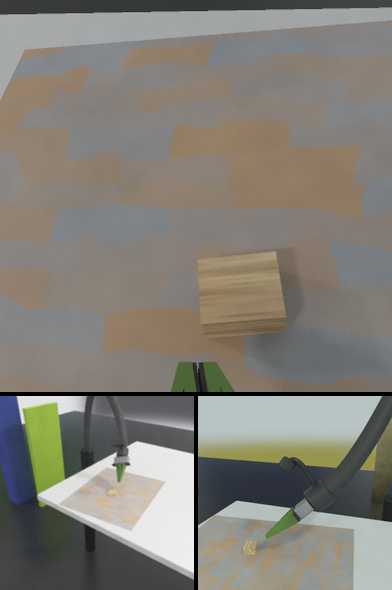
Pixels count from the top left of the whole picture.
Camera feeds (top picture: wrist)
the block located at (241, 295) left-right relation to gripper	right
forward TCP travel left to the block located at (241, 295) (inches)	1.8
